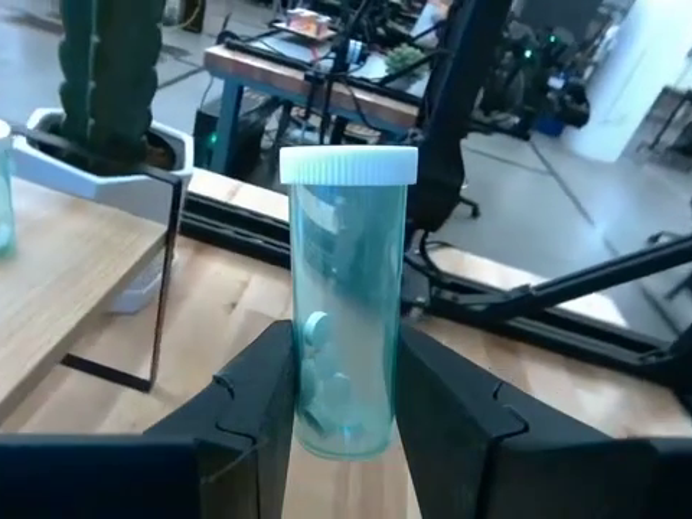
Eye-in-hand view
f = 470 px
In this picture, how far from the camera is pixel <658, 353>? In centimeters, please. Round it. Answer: 55 centimeters.
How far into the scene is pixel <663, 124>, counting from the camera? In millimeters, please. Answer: 5083 millimeters.
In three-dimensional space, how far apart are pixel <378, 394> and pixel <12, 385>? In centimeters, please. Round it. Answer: 14 centimeters.
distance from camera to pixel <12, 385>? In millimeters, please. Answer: 159 millimeters.
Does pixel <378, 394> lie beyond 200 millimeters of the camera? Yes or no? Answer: No.
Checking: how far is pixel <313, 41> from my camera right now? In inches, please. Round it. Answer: 72 inches.
